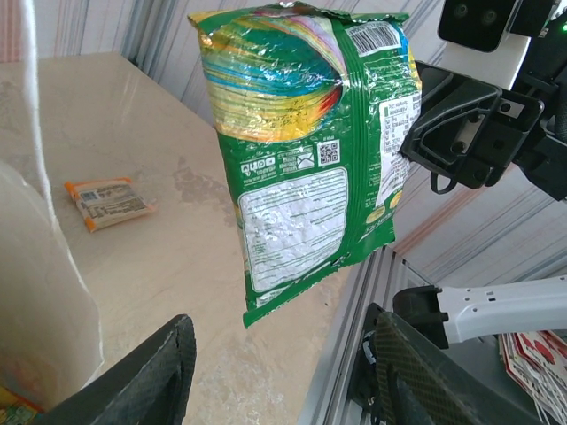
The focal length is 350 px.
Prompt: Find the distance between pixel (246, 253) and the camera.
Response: roughly 171 mm

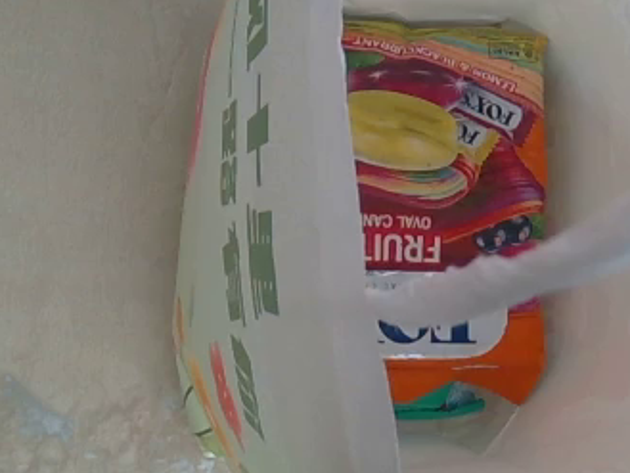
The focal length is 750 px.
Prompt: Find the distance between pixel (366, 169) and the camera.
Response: roughly 294 mm

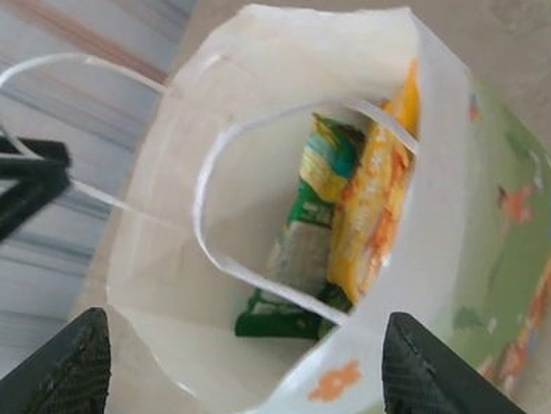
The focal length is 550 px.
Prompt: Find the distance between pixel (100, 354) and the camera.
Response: roughly 93 mm

